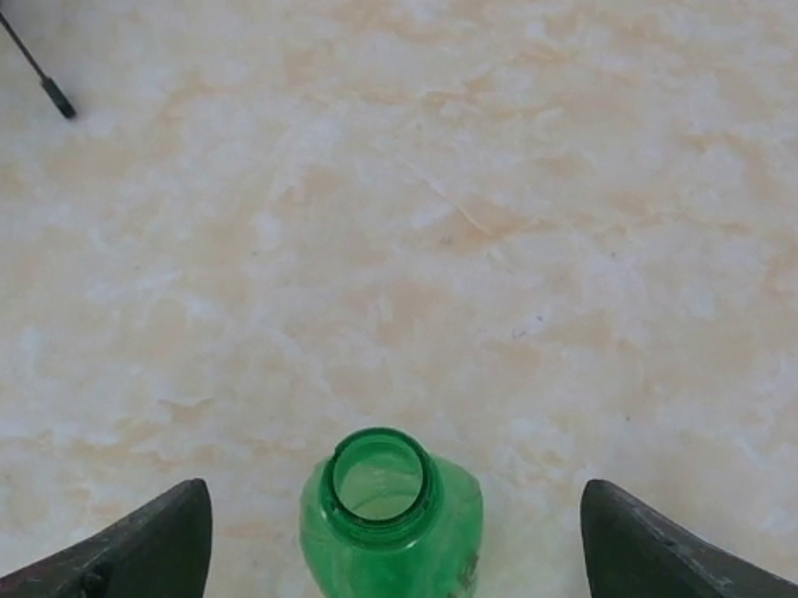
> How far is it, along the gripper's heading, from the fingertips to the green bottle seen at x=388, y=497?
2.0 centimetres.
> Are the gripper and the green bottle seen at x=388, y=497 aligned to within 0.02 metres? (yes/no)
No.
